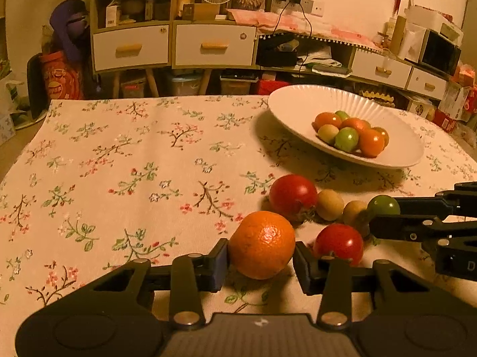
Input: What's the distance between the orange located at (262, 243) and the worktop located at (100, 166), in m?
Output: It comes to 0.194 m.
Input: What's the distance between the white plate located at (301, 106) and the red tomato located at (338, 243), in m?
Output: It comes to 0.234 m.
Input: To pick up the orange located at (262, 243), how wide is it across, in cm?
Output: I'd put it at 3.5 cm.
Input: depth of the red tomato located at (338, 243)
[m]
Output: I'd estimate 0.159 m.
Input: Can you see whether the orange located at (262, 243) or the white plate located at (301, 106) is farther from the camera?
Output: It would be the white plate.
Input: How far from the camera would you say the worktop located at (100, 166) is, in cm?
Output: Maybe 21.8 cm.
